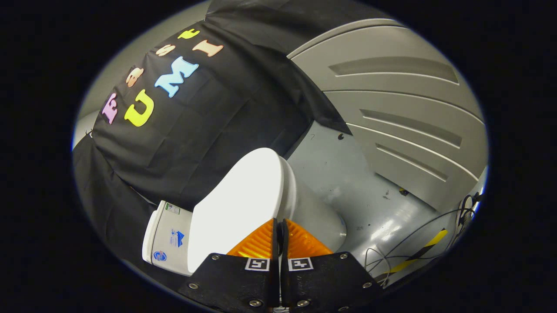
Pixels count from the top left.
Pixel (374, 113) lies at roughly 0.214 m from the camera.
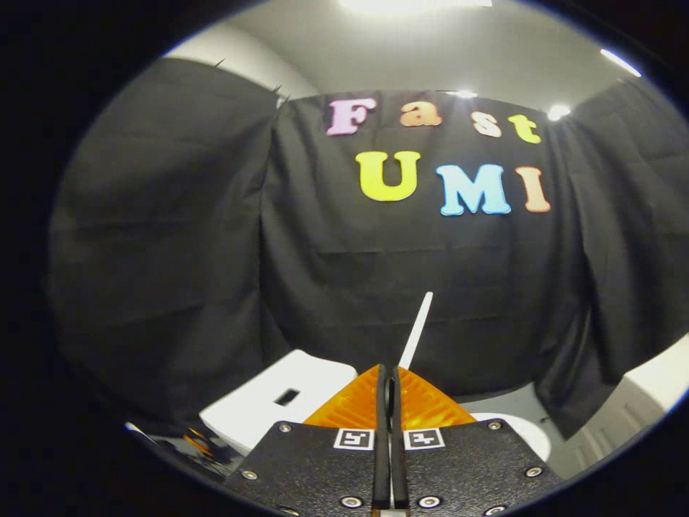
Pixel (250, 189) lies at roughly 1.094 m from the camera.
